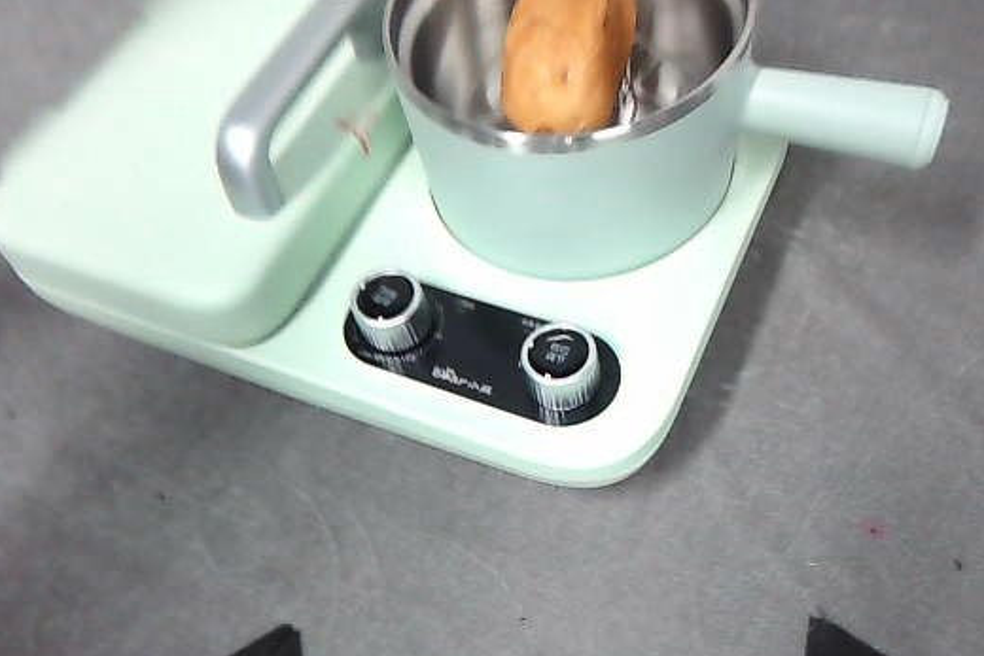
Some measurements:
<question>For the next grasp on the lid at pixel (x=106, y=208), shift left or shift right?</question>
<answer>left</answer>
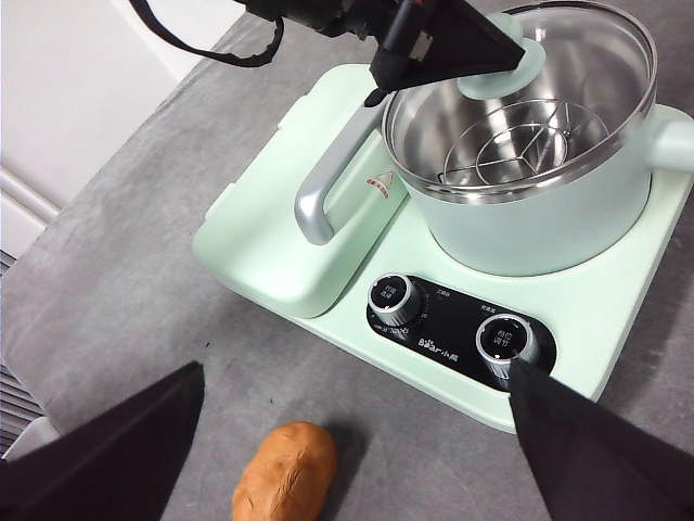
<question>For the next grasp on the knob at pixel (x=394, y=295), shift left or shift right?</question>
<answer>right</answer>
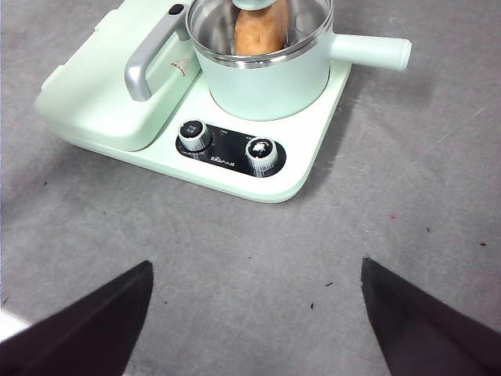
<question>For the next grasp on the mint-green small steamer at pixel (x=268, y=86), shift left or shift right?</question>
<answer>right</answer>
